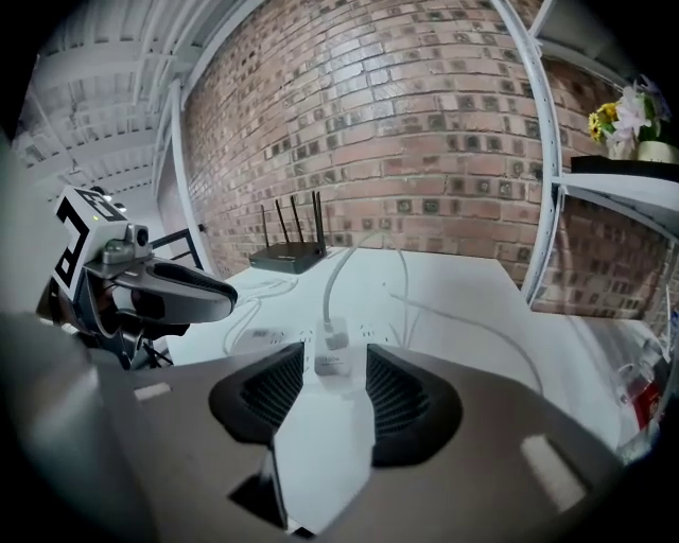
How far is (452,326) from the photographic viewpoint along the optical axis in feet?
0.694

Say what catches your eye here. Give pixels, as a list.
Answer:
- white charger [331, 352]

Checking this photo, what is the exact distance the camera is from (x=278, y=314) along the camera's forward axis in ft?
0.984

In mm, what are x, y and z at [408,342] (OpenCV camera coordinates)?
(101, 106, 205)

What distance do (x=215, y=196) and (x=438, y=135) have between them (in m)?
1.403

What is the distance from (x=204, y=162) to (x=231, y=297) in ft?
4.982

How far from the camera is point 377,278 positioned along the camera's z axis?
1.253 feet

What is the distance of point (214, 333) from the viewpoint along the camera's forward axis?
0.257 m

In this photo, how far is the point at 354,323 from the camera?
256 millimetres

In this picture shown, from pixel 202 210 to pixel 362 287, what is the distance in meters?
1.761

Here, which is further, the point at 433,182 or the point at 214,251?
the point at 214,251

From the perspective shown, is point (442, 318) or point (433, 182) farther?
point (433, 182)

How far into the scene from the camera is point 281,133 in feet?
1.761

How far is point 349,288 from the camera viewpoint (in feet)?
1.164

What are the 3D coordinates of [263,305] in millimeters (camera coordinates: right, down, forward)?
(-163, 84, 329)

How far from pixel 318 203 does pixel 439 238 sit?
388mm

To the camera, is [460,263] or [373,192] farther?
[373,192]

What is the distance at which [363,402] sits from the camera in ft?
0.465
